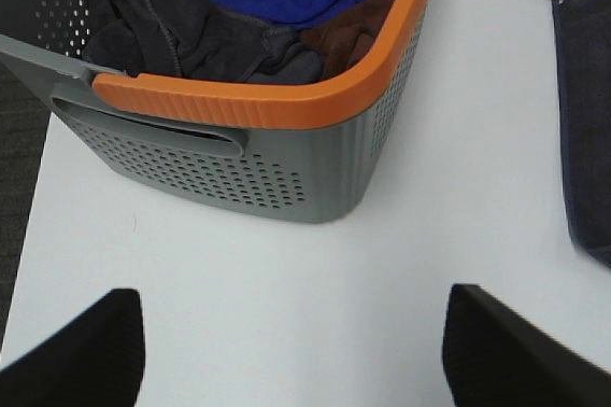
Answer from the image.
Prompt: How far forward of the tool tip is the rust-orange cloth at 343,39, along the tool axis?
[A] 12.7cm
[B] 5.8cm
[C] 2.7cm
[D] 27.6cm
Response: [D]

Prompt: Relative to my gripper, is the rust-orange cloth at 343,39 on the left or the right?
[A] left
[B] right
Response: [B]

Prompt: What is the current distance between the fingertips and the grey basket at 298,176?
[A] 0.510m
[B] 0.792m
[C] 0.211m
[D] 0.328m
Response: [C]

